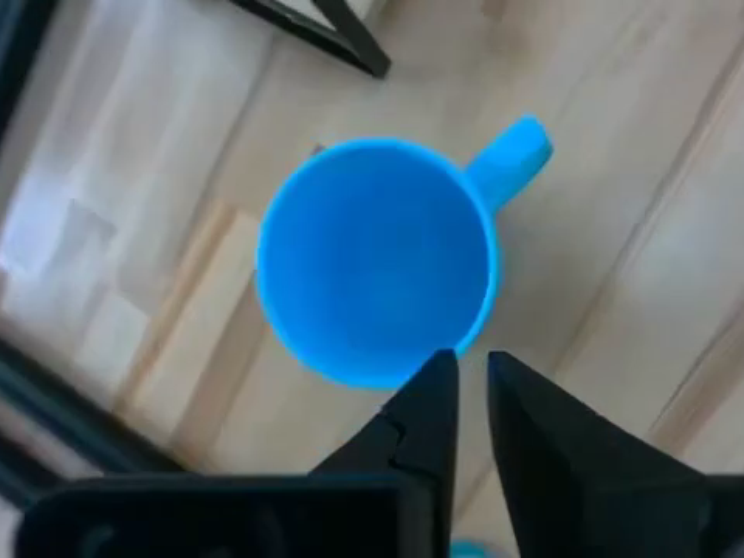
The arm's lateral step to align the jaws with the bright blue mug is 31 millimeters to the left.
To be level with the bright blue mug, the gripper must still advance 106 millimeters.
